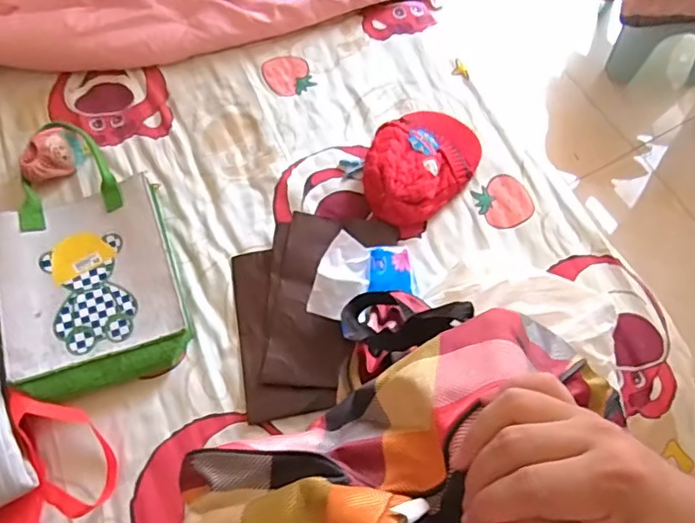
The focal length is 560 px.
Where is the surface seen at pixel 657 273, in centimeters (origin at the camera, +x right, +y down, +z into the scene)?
(86.4, 3.4, 152.2)

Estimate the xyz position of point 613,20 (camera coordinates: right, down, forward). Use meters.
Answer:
(0.813, -0.732, 1.712)

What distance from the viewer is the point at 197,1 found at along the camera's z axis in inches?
42.67

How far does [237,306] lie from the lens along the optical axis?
0.888 m

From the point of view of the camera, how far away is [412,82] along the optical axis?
1049 mm

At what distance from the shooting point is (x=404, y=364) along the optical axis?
382mm

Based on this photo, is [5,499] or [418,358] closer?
[418,358]

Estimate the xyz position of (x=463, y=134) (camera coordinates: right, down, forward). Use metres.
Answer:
(0.203, -0.220, 0.982)

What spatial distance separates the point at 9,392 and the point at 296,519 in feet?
2.216

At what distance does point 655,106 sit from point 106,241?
1.814 meters

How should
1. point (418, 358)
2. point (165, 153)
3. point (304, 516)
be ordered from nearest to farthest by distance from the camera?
point (304, 516) → point (418, 358) → point (165, 153)

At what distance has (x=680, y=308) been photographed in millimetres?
1474

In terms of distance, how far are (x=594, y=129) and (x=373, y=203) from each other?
0.907 m

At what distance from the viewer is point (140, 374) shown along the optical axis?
2.739 ft

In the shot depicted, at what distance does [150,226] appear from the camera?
0.912 meters

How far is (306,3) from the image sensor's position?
1.089 metres

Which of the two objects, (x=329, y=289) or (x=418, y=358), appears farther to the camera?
(x=329, y=289)

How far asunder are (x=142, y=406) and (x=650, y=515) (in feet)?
2.453

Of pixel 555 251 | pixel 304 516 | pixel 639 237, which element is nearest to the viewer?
pixel 304 516

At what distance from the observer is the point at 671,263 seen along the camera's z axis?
149.6 centimetres

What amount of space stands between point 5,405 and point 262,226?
441mm

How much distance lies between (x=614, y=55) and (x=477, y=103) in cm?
85.1

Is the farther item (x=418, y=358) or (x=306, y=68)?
(x=306, y=68)
